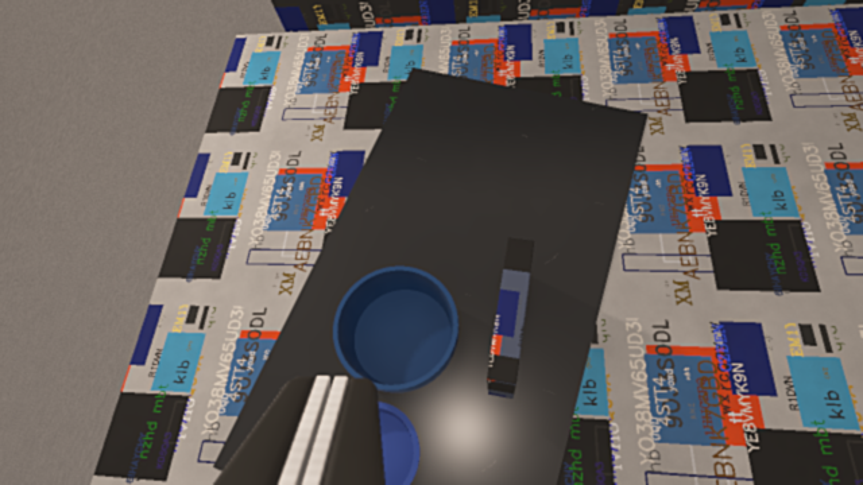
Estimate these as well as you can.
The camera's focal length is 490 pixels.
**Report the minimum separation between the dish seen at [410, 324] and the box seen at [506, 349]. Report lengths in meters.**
0.028

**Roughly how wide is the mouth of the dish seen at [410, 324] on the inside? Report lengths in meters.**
0.091

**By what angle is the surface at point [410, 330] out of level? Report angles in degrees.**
0

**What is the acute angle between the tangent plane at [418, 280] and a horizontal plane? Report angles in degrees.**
83

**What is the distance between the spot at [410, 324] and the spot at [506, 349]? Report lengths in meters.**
0.106

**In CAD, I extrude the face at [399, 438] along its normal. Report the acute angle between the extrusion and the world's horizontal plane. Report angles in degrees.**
90

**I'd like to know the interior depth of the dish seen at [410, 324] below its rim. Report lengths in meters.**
0.034

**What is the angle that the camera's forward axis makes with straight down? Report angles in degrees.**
26

